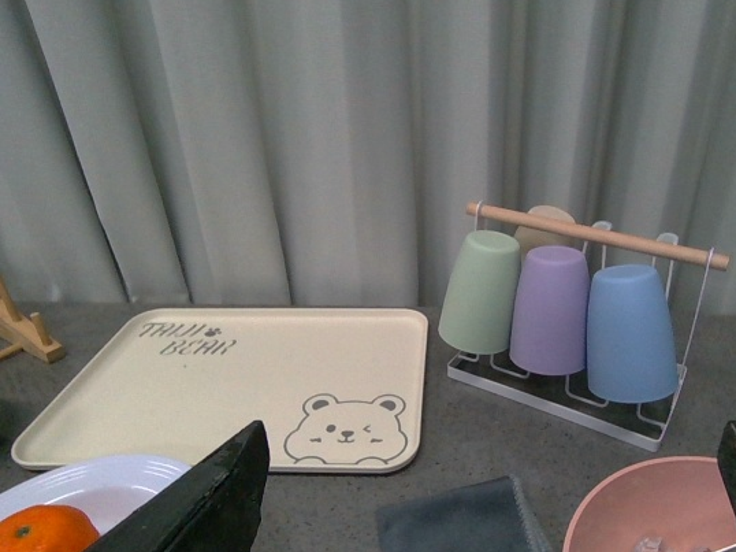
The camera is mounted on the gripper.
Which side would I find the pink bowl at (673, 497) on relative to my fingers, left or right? right
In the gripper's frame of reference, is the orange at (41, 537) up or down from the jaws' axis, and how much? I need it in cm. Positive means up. -23.0
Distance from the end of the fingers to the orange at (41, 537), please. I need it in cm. 38.2
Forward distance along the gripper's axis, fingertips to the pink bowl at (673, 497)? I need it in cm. 18.5
